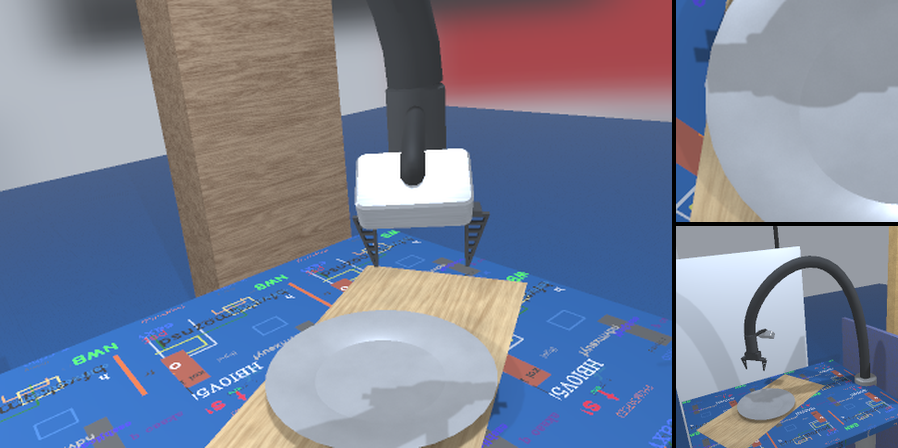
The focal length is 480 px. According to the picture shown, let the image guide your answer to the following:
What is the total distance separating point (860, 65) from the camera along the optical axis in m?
0.24

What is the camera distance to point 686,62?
0.836 feet

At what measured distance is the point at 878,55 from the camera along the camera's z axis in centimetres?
23.8

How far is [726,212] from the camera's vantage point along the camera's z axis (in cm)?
30.6

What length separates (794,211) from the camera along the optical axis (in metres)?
0.28

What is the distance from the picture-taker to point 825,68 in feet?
0.80

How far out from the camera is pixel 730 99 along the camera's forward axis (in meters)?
0.25

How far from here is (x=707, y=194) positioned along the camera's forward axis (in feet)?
0.98

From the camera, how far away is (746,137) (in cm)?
26.0
